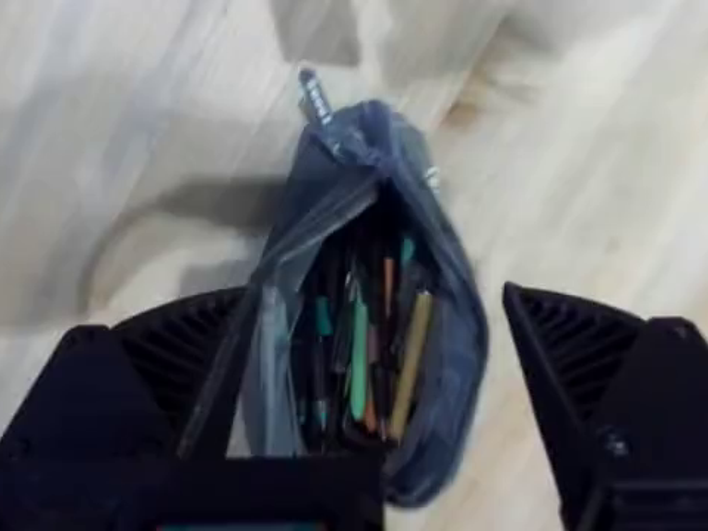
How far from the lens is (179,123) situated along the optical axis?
31.6 centimetres

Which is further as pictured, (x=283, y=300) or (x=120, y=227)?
(x=120, y=227)

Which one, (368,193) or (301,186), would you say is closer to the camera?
(368,193)

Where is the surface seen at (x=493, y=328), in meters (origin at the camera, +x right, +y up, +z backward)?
(0.094, -0.042, -0.363)

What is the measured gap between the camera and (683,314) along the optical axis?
37.7 cm

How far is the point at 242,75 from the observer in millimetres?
313

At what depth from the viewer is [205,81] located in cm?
31.2

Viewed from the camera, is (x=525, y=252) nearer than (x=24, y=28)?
No

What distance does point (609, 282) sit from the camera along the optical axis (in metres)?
0.365

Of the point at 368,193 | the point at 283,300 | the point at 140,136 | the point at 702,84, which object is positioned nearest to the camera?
the point at 368,193

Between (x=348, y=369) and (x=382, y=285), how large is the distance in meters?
0.057

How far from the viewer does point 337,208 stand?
254mm

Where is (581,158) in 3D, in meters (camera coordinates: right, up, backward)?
(0.148, 0.069, -0.344)

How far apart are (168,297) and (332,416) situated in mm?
124

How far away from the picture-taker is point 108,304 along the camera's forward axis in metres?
0.334

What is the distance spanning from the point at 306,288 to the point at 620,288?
218mm

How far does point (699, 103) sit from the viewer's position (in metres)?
0.344

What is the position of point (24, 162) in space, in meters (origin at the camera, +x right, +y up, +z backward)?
(-0.187, 0.058, -0.313)

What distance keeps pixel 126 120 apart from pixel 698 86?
0.357m

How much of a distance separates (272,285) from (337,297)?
2.35 inches

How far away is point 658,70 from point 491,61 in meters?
0.111

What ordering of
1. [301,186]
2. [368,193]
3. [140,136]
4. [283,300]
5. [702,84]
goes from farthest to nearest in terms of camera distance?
[702,84], [140,136], [301,186], [283,300], [368,193]

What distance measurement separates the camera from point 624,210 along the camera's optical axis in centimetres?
35.4
